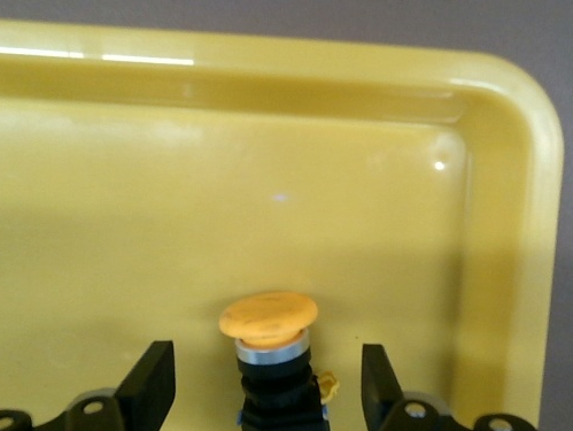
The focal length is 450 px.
[INFO] pixel (x=224, y=163) distance from lens: 19.0 centimeters
[INFO] the orange-capped button @ (x=272, y=368) distance from lens: 16.8 centimeters
[INFO] pixel (x=116, y=294) distance from lens: 19.6 centimeters
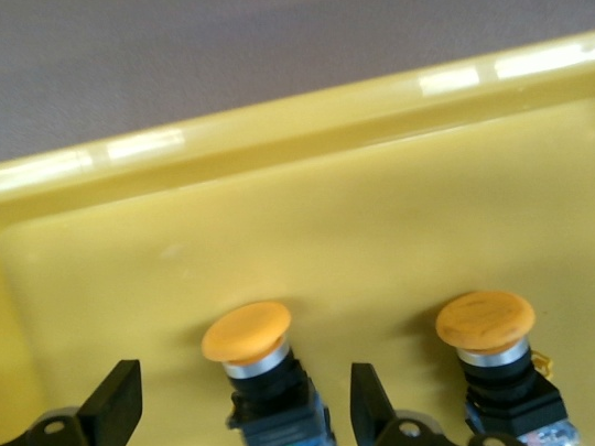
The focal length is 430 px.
[INFO] pixel (x=484, y=220) distance from lens: 19.7 centimeters
[INFO] pixel (x=127, y=200) distance from lens: 18.6 centimeters
[INFO] pixel (x=177, y=296) distance from lens: 19.5 centimeters
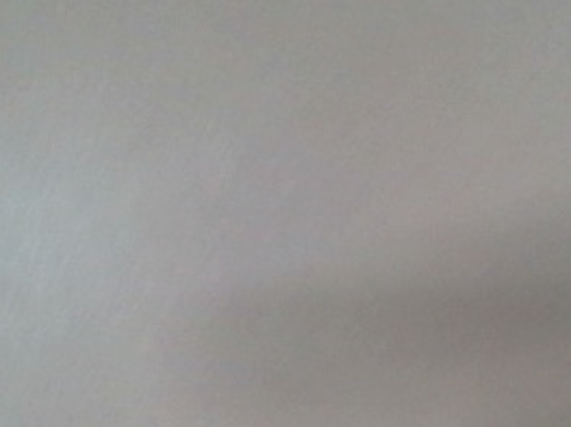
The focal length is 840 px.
[INFO] pixel (x=320, y=404) distance from lens: 20.8 centimeters
[INFO] pixel (x=29, y=350) distance from lens: 21.4 centimeters
[INFO] pixel (x=1, y=87) distance from lens: 21.8 centimeters
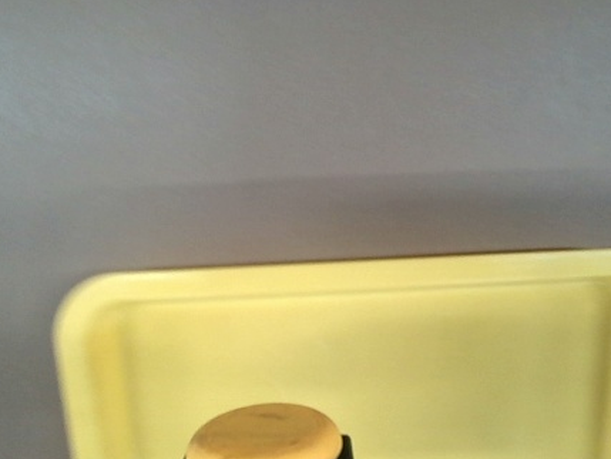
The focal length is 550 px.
[INFO] the orange-yellow cap @ (x=264, y=448) distance from lens: 13.4 centimeters
[INFO] pixel (x=295, y=23) distance from lens: 28.8 centimeters
[INFO] pixel (x=351, y=260) distance from lens: 30.7 centimeters
